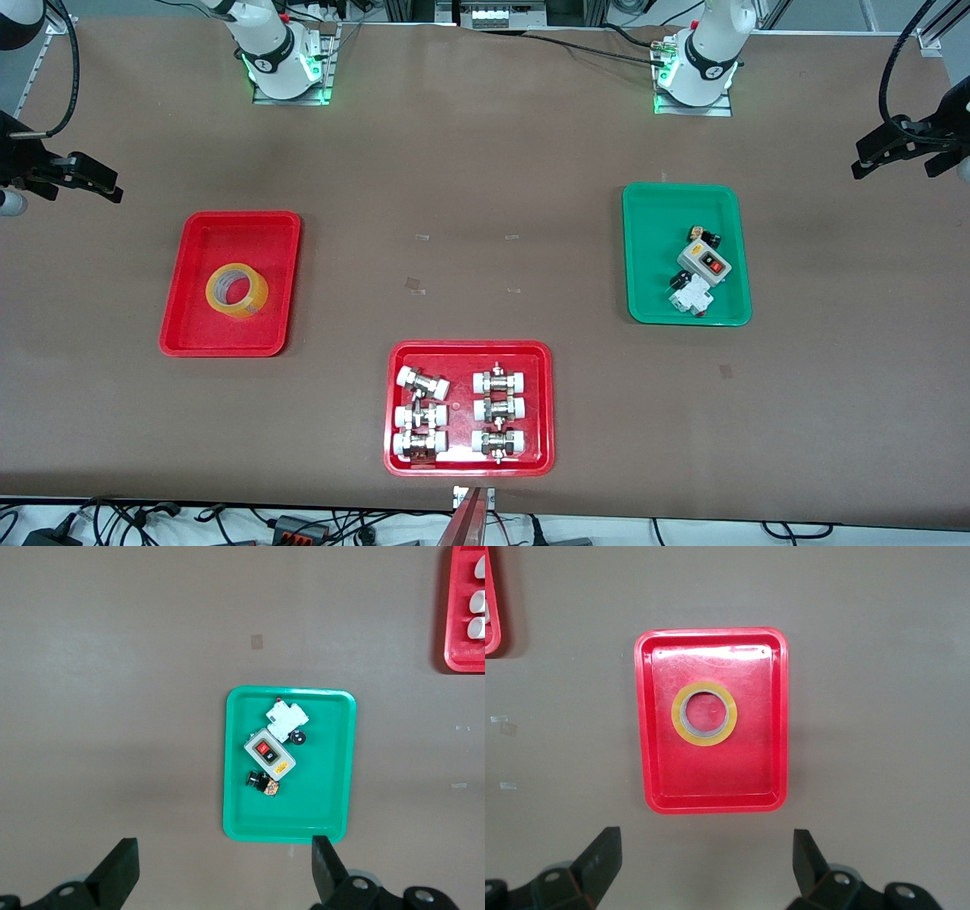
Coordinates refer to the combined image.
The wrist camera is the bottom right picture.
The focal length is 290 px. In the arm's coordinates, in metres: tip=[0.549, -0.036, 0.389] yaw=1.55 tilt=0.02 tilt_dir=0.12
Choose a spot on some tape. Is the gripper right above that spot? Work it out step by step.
Tape: pixel (706, 738)
Going straight down, the gripper lands at: (720, 738)
Error right in the picture ≈ -0.026 m
Error up in the picture ≈ -0.002 m
Picture right, in the arm's axes = (cos(yaw), sin(yaw)) = (cos(1.55), sin(1.55)) = (0.021, 1.000)
Picture up, in the arm's axes = (-sin(yaw), cos(yaw)) = (-1.000, 0.021)
Move = error right × picture right + error up × picture up = -0.026 × (0.021, 1.000) + (-0.002) × (-1.000, 0.021) = (0.001, -0.026) m
Goal = tip + move = (0.549, -0.036) + (0.001, -0.026) = (0.550, -0.062) m
Distance to move = √(0.001² + (-0.026)²) = 0.026 m
Lined up (within 0.02 m)? 0.026 ≥ 0.02, so no
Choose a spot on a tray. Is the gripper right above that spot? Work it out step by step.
Tray: pixel (712, 774)
Going straight down, the gripper lands at: (720, 738)
Error right in the picture ≈ -0.019 m
Error up in the picture ≈ -0.079 m
Picture right, in the arm's axes = (cos(yaw), sin(yaw)) = (cos(1.55), sin(1.55)) = (0.021, 1.000)
Picture up, in the arm's axes = (-sin(yaw), cos(yaw)) = (-1.000, 0.021)
Move = error right × picture right + error up × picture up = -0.019 × (0.021, 1.000) + (-0.079) × (-1.000, 0.021) = (0.079, -0.021) m
Goal = tip + move = (0.549, -0.036) + (0.079, -0.021) = (0.628, -0.057) m
Distance to move = √(0.079² + (-0.021)²) = 0.082 m
Lined up (within 0.02 m)? 0.082 ≥ 0.02, so no
